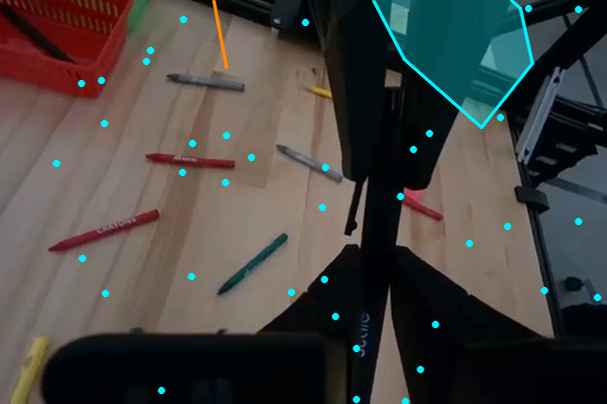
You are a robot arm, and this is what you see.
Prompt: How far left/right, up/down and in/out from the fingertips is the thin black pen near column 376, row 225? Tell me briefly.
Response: Move 3 mm to the left, 17 mm up and 8 mm back.

